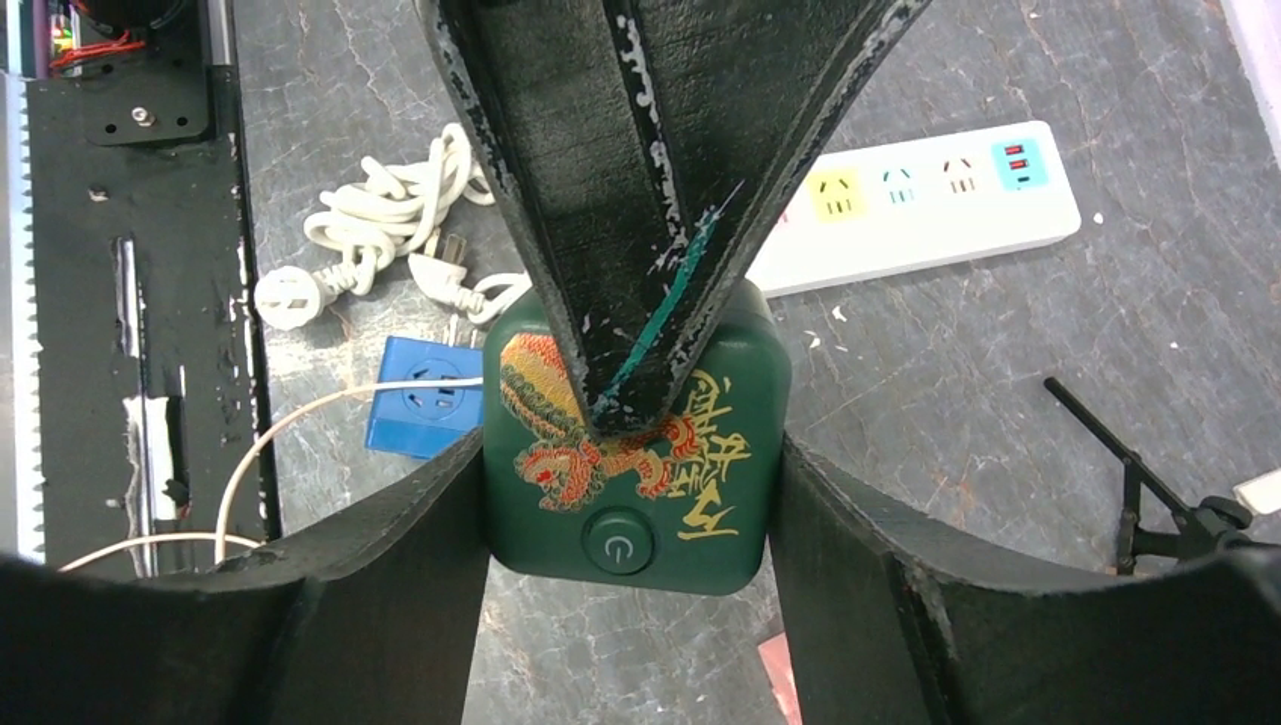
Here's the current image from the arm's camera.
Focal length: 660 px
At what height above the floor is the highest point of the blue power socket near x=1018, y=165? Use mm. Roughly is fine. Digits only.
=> 31
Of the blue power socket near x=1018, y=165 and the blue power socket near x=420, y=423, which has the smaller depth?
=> blue power socket near x=420, y=423
